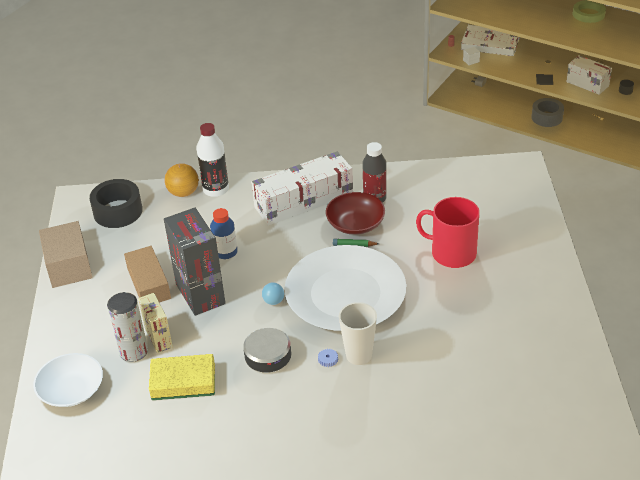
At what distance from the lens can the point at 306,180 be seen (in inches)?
87.64

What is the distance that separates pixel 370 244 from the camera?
216.6 centimetres

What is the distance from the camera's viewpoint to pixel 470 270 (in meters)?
2.111

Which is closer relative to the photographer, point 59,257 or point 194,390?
point 194,390

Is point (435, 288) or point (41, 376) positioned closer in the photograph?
point (41, 376)

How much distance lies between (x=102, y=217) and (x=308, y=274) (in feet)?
1.511

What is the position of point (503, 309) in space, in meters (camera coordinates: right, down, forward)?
(0.343, 0.130, 2.029)

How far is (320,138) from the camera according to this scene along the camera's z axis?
12.689 ft

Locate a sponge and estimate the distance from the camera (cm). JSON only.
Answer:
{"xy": [182, 377], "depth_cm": 190.1}

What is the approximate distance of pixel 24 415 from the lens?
1.894m

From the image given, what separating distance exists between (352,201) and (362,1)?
2487mm

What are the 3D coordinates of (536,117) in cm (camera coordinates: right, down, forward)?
(76.6, -43.3, 383.4)

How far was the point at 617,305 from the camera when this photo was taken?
3196mm

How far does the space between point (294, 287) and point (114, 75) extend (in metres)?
2.397

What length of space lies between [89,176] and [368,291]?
1.939 metres

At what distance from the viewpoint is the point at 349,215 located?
88.27 inches

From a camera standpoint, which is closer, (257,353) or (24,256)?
(257,353)

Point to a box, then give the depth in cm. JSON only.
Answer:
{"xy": [195, 260], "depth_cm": 196.8}

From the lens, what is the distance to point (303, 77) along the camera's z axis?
4.160 m
